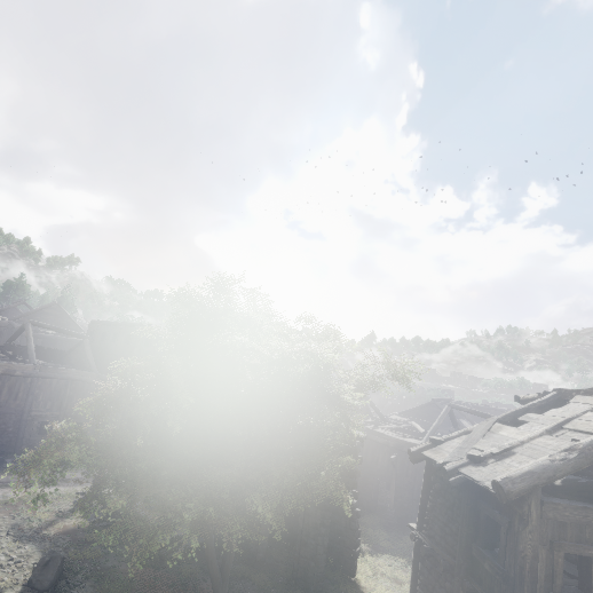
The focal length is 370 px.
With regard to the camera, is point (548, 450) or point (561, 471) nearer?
point (561, 471)

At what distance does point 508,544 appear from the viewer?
398 inches

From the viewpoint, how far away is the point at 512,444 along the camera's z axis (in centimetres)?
1211

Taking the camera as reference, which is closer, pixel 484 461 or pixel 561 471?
pixel 561 471

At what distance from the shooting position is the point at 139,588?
41.8 ft

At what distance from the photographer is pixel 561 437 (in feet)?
38.4

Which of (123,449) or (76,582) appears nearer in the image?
(123,449)

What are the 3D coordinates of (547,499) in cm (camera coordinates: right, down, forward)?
(626, 512, 980)

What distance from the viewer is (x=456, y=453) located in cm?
1274

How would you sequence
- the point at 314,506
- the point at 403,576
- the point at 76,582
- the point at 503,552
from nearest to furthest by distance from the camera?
the point at 503,552, the point at 76,582, the point at 314,506, the point at 403,576

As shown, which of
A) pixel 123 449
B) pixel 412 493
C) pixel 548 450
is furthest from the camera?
pixel 412 493

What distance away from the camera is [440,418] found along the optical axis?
30353 mm

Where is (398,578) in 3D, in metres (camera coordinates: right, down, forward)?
(5.11, 14.42, 19.42)

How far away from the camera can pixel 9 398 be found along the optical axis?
23.6 metres

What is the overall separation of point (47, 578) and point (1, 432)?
53.9 ft

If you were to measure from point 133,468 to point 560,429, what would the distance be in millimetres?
12919

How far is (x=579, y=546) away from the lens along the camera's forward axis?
9.60 meters

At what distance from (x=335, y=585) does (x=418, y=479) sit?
12.5m

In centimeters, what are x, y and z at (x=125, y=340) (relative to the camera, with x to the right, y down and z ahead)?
(-1581, 407, 3259)

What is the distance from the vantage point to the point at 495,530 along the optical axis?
11.1 m

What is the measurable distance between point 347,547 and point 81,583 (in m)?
11.8

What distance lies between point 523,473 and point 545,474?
0.48 metres

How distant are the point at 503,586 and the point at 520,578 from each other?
0.85 meters
